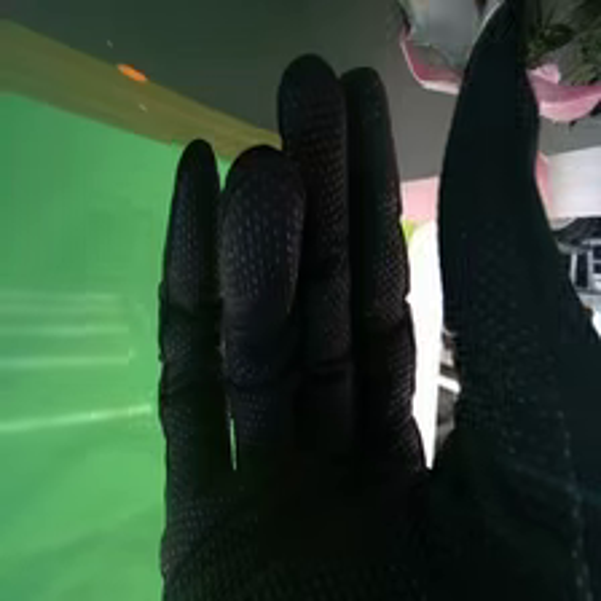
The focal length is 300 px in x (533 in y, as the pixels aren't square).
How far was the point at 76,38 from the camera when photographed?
19.7 cm

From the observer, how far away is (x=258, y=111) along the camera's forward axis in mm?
262

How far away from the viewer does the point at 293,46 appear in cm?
19.0

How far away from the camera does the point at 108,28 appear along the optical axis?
185 millimetres

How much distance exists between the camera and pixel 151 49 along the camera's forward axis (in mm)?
202
